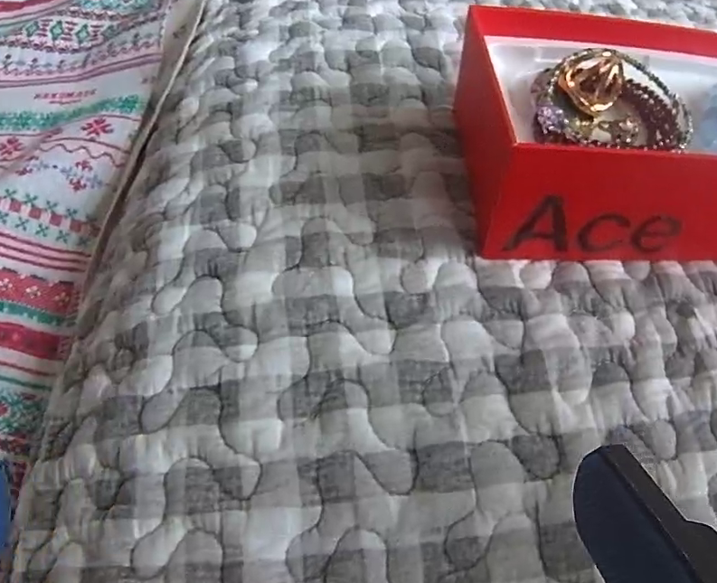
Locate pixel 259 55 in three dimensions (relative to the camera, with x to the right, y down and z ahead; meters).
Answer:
(-0.050, -0.123, 0.330)

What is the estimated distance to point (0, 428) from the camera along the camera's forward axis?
24.9cm

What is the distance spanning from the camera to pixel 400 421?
20.8 cm

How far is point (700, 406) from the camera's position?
8.51 inches

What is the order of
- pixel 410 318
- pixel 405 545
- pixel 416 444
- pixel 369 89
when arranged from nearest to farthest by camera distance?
pixel 405 545
pixel 416 444
pixel 410 318
pixel 369 89

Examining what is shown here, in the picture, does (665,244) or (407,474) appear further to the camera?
(665,244)

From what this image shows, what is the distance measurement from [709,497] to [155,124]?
0.311 metres

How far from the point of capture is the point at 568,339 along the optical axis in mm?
232

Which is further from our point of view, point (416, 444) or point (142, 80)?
point (142, 80)

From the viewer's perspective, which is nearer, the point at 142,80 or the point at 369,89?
the point at 369,89

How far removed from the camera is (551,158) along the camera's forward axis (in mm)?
213

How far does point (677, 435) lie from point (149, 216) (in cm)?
22.9

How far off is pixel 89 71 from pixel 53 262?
0.149 meters

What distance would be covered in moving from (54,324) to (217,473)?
0.466ft

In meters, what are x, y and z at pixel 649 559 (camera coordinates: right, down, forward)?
(0.042, 0.038, 0.083)

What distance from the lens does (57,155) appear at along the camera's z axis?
31.7 centimetres

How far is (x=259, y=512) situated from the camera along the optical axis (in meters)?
0.187

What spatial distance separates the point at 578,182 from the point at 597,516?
146 mm

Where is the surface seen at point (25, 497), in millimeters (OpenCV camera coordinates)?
(-119, 77, 212)

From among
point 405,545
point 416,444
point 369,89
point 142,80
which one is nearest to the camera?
point 405,545

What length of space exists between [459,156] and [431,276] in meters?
0.071

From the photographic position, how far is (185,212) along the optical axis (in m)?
0.268

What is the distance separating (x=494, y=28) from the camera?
0.270 meters
